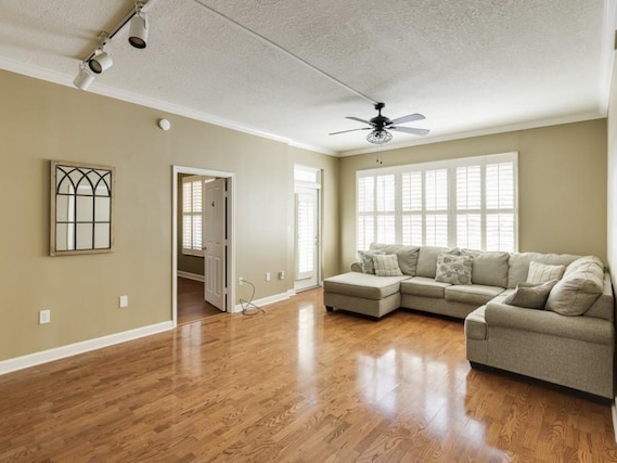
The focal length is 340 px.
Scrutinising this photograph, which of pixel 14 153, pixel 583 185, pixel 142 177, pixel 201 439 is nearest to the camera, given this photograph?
pixel 201 439

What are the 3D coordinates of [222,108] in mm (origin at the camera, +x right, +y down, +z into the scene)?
(-1125, -1601, 4388)

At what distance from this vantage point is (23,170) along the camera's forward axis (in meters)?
3.11

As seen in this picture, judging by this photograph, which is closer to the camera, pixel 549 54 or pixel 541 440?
pixel 541 440

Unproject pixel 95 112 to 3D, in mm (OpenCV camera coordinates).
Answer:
(-2300, -1289, 3585)

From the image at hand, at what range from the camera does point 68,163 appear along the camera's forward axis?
3358 mm

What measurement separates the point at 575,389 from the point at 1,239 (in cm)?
507

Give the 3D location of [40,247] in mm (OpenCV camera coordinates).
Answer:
(-2622, 159, 3227)

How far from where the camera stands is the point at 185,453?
202 centimetres

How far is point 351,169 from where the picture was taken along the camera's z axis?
7.13 metres

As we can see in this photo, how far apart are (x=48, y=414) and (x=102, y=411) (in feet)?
1.22

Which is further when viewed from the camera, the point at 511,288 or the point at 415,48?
the point at 511,288

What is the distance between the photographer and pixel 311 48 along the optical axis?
286 centimetres

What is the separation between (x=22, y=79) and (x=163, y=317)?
9.45 feet

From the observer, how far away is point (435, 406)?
2586 mm

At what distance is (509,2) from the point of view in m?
2.32

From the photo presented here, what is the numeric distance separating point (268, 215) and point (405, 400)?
3.67m

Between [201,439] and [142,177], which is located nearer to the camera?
[201,439]

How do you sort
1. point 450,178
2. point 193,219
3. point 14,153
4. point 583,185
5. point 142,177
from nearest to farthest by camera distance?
point 14,153 → point 142,177 → point 583,185 → point 450,178 → point 193,219

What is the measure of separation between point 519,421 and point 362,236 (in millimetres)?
4719

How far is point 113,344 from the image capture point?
3739 millimetres

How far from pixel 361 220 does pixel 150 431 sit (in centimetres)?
542

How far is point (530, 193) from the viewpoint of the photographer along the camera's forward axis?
5.13 meters
